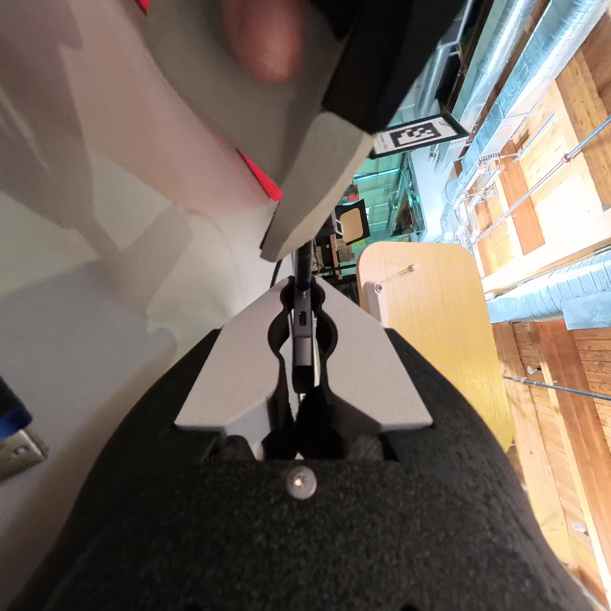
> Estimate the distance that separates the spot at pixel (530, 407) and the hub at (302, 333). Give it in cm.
596.3
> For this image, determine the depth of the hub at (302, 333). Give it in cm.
10.8
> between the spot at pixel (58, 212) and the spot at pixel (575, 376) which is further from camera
spot at pixel (575, 376)
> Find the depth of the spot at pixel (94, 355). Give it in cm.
9.8
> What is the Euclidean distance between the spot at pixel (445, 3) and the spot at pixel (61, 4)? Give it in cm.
15.6
